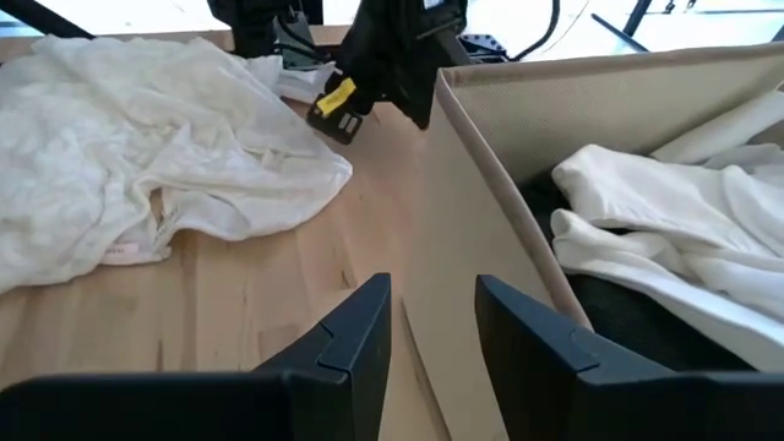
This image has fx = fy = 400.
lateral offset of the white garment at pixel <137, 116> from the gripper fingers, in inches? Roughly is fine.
left 10 in

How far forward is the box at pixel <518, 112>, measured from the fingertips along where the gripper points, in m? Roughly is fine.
0.12 m

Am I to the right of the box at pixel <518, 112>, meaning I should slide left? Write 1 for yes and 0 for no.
0

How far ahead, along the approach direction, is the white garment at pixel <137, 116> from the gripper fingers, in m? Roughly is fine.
0.28 m

